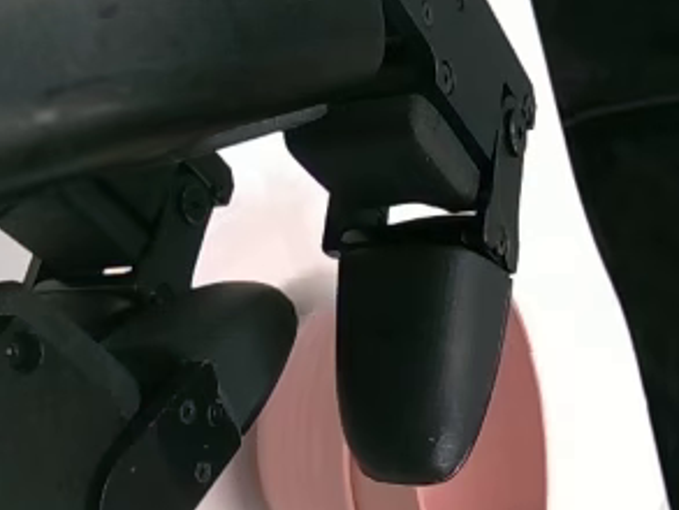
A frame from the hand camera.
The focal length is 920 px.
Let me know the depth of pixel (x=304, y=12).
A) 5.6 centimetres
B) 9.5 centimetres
B
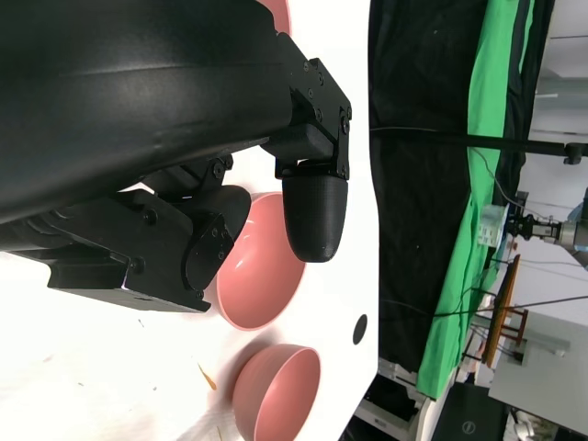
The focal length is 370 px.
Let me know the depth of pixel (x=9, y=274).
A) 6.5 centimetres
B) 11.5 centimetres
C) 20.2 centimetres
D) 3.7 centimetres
C
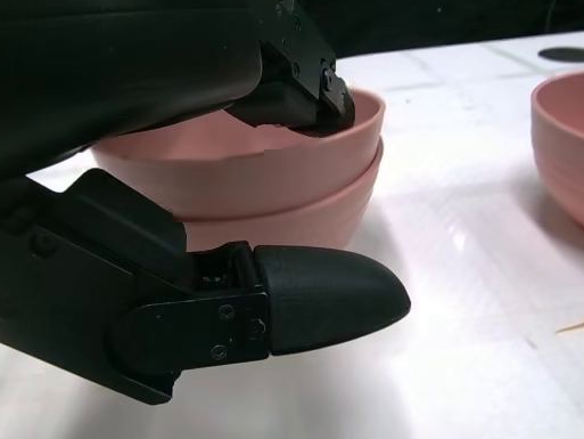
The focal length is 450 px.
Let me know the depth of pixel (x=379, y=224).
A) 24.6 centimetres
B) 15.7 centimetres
A
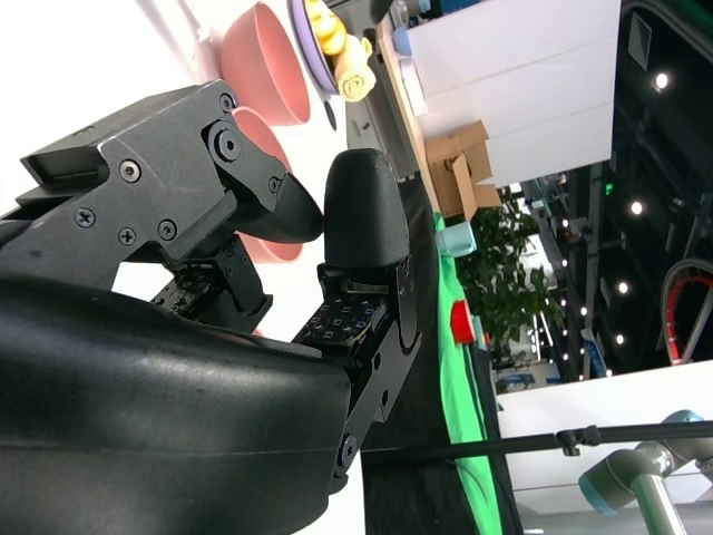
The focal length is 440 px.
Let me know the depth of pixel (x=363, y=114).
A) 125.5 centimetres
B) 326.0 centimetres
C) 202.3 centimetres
C
